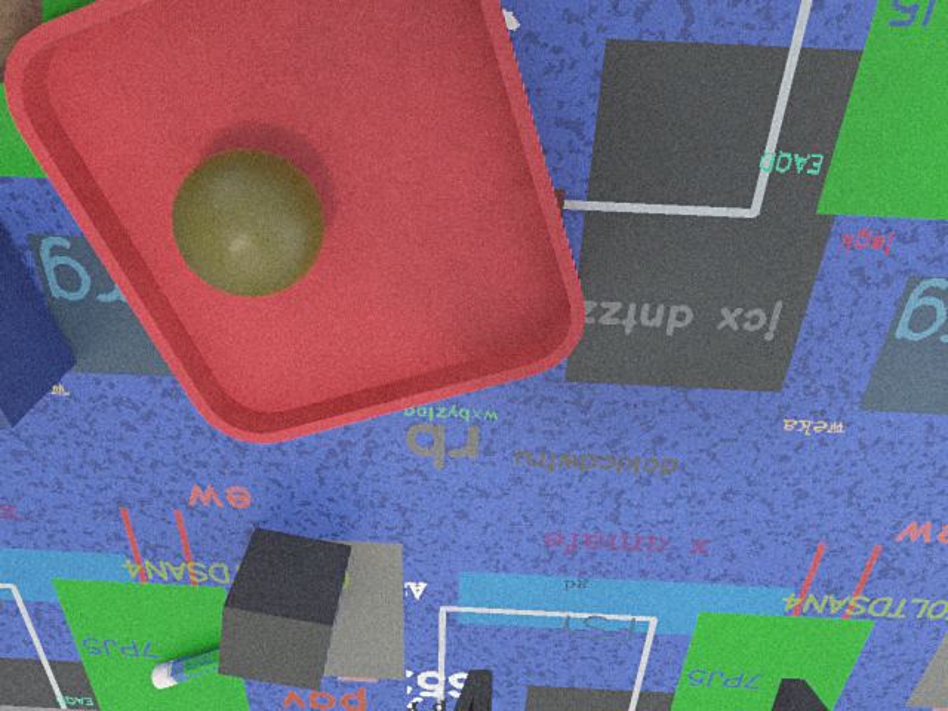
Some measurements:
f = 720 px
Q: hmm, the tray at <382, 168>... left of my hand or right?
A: left
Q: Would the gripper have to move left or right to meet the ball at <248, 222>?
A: left
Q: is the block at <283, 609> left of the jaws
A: yes
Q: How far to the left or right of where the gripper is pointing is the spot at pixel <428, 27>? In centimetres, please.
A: 4.3 centimetres to the left
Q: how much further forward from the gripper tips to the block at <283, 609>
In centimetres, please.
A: 9.4 centimetres
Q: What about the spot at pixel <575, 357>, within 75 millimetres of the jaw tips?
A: no
